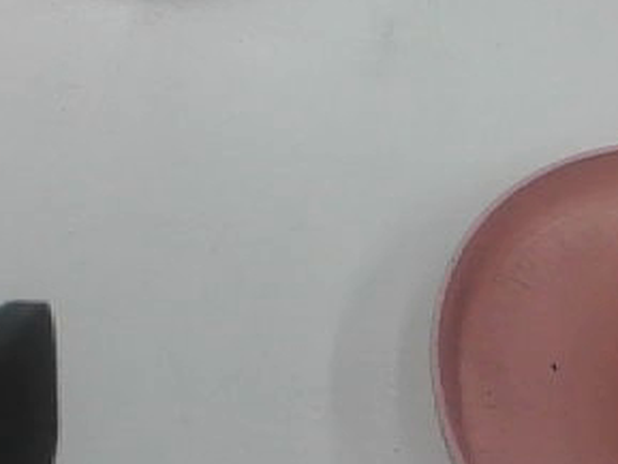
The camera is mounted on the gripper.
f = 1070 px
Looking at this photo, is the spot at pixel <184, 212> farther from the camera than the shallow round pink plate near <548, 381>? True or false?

True.

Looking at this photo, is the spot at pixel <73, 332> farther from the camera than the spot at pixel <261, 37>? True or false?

False.

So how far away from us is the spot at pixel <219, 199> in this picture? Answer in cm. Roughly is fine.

46 centimetres.

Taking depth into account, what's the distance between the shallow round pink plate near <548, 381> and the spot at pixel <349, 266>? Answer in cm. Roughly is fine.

9 centimetres.

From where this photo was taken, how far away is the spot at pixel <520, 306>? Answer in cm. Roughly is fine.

41 centimetres.

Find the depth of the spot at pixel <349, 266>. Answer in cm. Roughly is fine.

43 centimetres.

